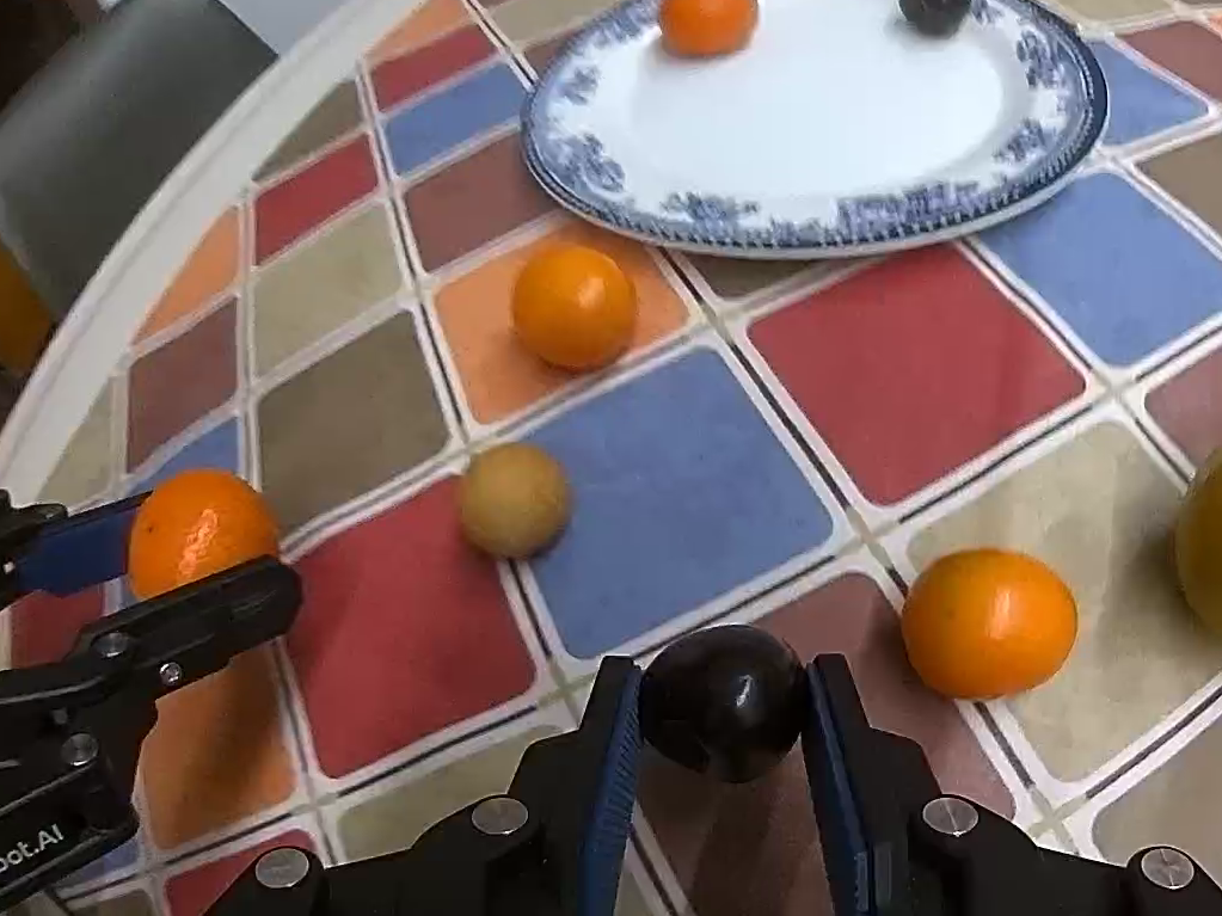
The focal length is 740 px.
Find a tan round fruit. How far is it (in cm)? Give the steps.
Location: (515, 495)
Edge pixels: (514, 443), (514, 558)
Size in pixels = 558 − 443 = 115 px
Actual size ≈ 2.6 cm
Distance from the camera = focal length × actual size / size in pixels = 740 × 2.6 / 115 = 16.7 cm
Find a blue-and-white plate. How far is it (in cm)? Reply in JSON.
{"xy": [846, 134], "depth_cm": 23.0}
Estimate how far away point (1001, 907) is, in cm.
6.0
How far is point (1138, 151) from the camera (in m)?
0.21
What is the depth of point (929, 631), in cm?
13.3
